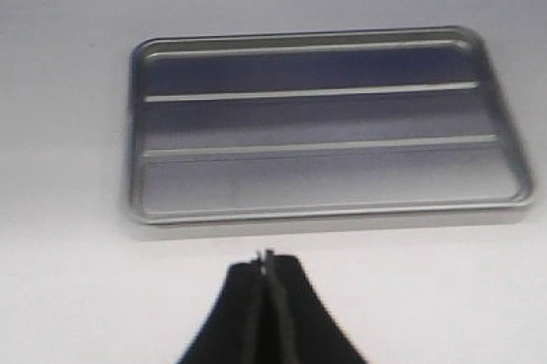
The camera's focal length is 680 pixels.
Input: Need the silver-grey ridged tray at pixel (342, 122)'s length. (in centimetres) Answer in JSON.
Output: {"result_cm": 23.3}
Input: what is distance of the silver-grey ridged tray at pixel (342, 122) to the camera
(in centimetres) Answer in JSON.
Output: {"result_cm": 42.8}
